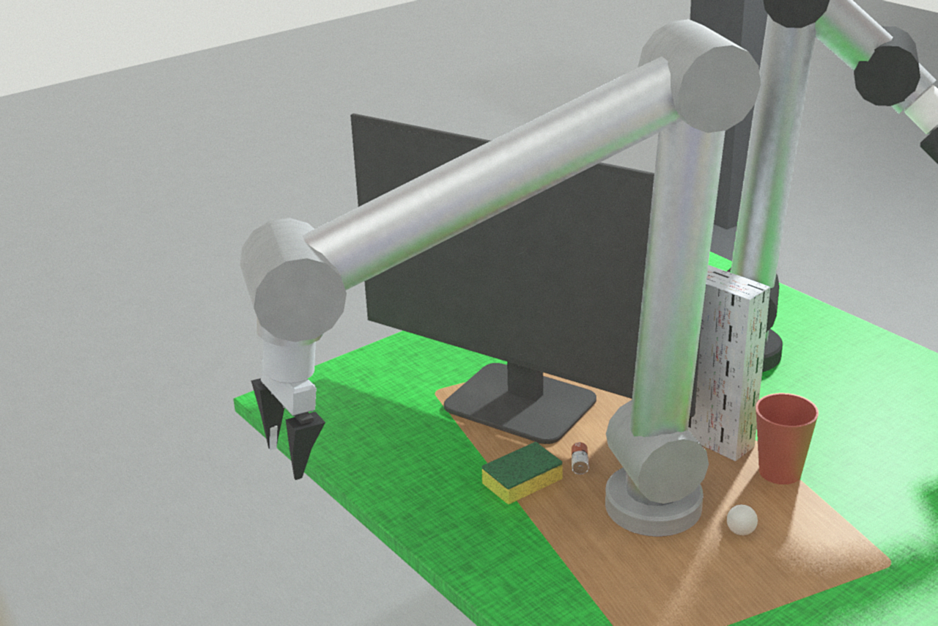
**Question:** How far off is the monitor seen at (519, 284) from the sponge seen at (522, 472), in meters? Number only.
**Answer:** 0.30

**Question:** Let me check the distance from the ball seen at (741, 520) to the cup seen at (783, 440). I need it in meters. Number only.
**Answer:** 0.15

**Question:** I want to know how far the cup seen at (783, 440) is from the camera. I need it in meters. Number only.
**Answer:** 1.81

